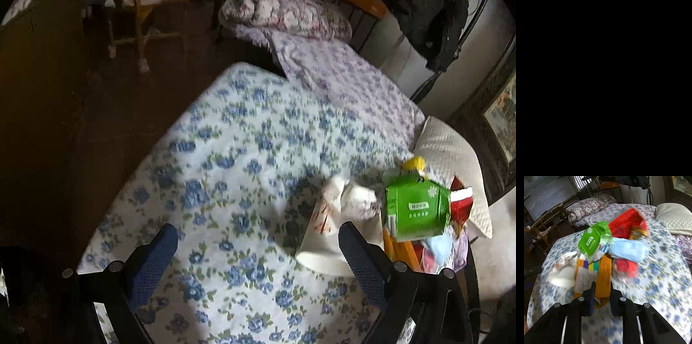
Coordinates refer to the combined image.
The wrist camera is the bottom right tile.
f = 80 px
nearer of the orange packet @ (x=604, y=276) and the point at (x=587, y=295):
point at (x=587, y=295)
the point at (x=557, y=214) distance to camera (centimeters):
137
Euclidean the orange packet @ (x=604, y=276)–the point at (x=565, y=243) (centimeters):
26
the point at (x=581, y=224) minus the point at (x=657, y=282) depth (centimeters):
89
viewer distance to the point at (x=559, y=220) (centimeters):
249
the point at (x=565, y=243) camera depth (centimeters):
29
the point at (x=581, y=224)–the point at (x=559, y=220) distance (centimeters):
242
the point at (x=608, y=286) depth (centimeters):
10
